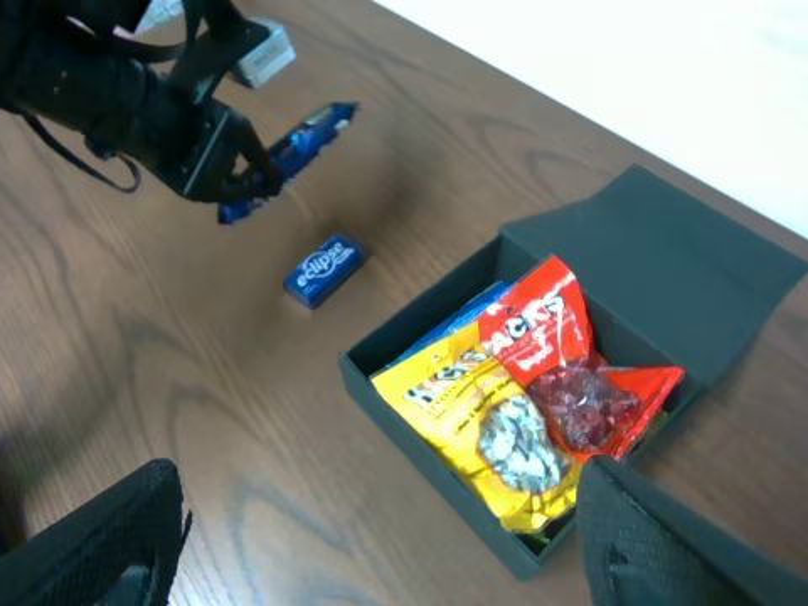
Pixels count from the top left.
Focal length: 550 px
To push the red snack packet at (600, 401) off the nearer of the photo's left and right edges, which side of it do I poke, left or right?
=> left
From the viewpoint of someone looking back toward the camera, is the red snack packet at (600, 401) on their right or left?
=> left
